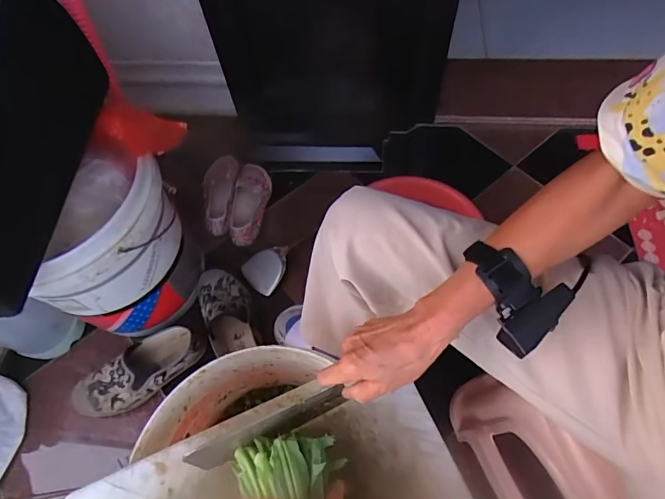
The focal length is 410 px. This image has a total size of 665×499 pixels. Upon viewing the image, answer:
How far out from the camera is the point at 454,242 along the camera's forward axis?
0.420 metres

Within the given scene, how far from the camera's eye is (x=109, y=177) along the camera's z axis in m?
0.642

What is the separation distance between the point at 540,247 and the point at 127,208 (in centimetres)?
54.2

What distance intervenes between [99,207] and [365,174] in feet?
2.052

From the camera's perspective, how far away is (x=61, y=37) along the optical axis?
0.571 m

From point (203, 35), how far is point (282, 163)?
1.065 feet

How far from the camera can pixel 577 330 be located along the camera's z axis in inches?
16.11

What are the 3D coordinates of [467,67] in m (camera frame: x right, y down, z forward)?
(0.389, -0.524, 1.191)

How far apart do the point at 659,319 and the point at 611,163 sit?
0.524ft

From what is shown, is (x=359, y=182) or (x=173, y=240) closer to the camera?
(x=173, y=240)

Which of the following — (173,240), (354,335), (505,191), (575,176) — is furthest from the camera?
(505,191)

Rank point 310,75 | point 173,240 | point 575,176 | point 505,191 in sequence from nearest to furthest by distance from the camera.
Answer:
1. point 575,176
2. point 173,240
3. point 310,75
4. point 505,191

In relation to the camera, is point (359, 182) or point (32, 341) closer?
point (32, 341)

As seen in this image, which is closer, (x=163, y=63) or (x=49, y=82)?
(x=49, y=82)

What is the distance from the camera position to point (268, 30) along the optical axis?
0.797 meters

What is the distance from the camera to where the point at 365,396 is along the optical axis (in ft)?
1.255

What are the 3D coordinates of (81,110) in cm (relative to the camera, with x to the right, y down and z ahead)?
(-38.4, -21.2, 63.3)

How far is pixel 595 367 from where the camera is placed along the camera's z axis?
40.0 centimetres

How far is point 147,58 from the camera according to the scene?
964 millimetres

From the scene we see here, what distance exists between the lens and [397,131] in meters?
1.103

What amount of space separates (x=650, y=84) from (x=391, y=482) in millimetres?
415

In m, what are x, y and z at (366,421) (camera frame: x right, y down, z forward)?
(0.038, 0.192, 0.461)

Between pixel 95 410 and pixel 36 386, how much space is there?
170mm
